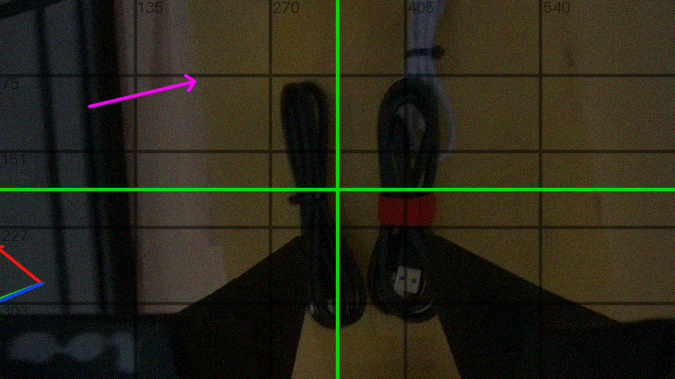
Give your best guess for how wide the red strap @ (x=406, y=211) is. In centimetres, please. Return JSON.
{"estimate_cm": 1.4}
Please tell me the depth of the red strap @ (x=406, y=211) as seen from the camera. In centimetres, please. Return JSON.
{"estimate_cm": 15.8}
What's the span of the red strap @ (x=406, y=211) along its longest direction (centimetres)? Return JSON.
{"estimate_cm": 2.8}
